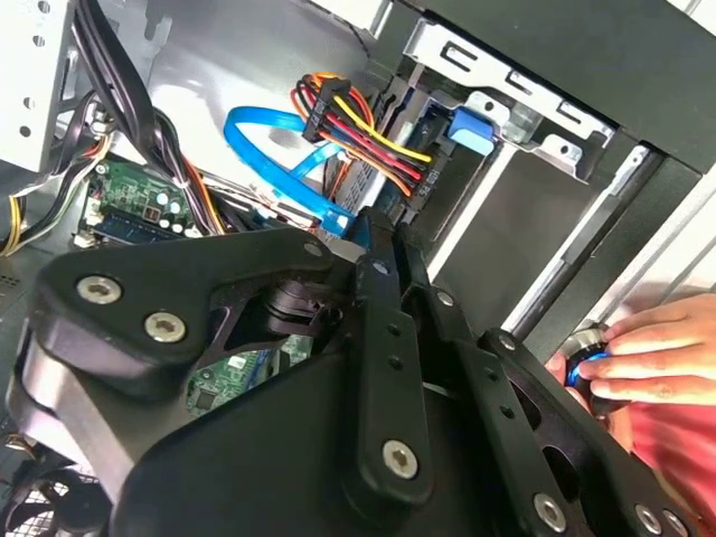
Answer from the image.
Input: depth check: point x=417, y=122 beyond point x=421, y=20? Answer in JSON.
Output: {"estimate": true}
Input: depth check: point x=215, y=288 beyond point x=288, y=318? Answer in JSON.
Output: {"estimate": false}
Input: depth check: point x=713, y=82 beyond point x=537, y=382? Answer in JSON.
Output: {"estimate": true}
Input: Distance of point x=29, y=459 from the lens (cm)? Answer in JSON.
Output: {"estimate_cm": 33.7}
Input: Distance between point x=417, y=122 and point x=713, y=82 please
(Unit: cm) Answer in JSON.
Output: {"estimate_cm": 10.1}
